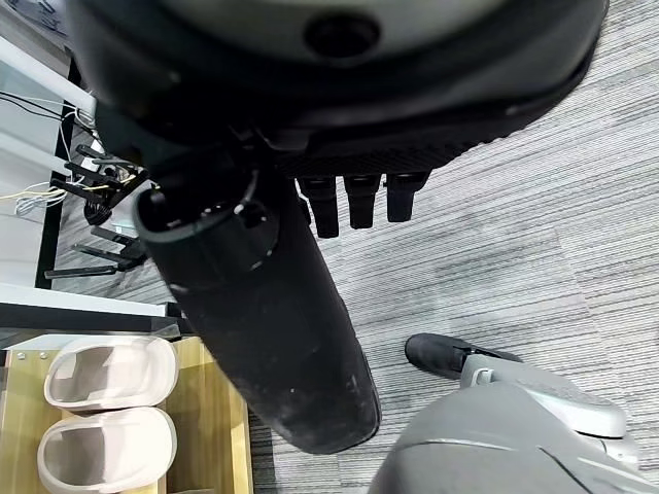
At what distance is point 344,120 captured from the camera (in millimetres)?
60

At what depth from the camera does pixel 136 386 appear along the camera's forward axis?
411mm

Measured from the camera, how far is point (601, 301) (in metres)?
0.510

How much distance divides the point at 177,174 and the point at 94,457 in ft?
1.702

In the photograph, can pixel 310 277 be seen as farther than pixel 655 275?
No

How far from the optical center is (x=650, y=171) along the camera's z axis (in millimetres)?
525

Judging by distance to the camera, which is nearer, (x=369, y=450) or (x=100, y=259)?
(x=369, y=450)

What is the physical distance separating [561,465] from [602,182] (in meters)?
0.637

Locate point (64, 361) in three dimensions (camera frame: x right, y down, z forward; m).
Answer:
(-0.373, 0.151, 0.439)

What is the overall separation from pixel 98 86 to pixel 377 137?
0.173 feet

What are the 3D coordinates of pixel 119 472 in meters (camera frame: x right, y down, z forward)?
(-0.263, 0.276, 0.391)

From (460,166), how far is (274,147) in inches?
26.41

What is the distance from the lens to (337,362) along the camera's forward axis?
12.2 cm

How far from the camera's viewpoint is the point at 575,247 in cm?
54.1

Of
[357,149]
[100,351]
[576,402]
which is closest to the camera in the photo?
[357,149]

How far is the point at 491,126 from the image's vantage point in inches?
2.42

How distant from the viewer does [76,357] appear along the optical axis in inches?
17.41

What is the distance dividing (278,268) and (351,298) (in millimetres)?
592

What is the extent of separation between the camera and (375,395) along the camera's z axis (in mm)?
156

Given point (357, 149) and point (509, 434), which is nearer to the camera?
point (357, 149)

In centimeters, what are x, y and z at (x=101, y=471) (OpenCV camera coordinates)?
(-29.3, 28.1, 40.0)

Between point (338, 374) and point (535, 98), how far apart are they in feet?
0.352

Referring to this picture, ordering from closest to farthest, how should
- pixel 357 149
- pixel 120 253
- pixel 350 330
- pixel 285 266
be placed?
pixel 357 149 < pixel 285 266 < pixel 350 330 < pixel 120 253
